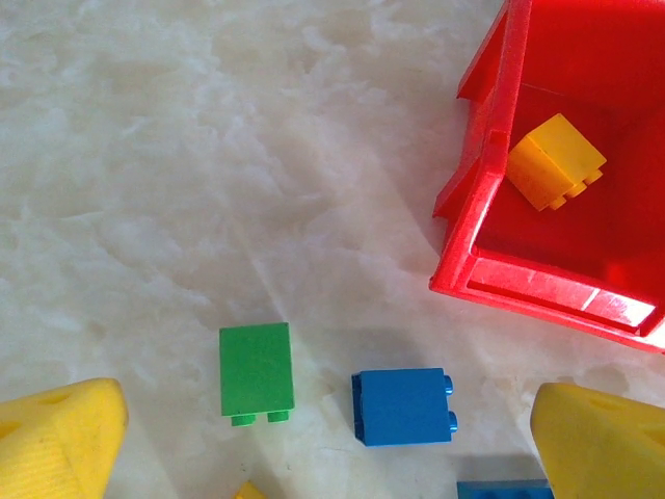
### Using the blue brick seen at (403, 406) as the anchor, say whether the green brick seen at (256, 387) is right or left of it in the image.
Left

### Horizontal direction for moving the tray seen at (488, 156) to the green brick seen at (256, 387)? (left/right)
Left

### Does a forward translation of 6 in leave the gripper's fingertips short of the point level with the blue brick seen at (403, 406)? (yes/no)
No

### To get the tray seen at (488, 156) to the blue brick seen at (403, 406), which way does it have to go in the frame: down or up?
Down

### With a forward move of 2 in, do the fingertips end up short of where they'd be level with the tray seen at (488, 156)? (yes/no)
Yes

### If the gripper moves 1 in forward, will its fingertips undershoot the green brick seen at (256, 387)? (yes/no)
Yes

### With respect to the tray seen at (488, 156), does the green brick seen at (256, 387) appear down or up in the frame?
Down

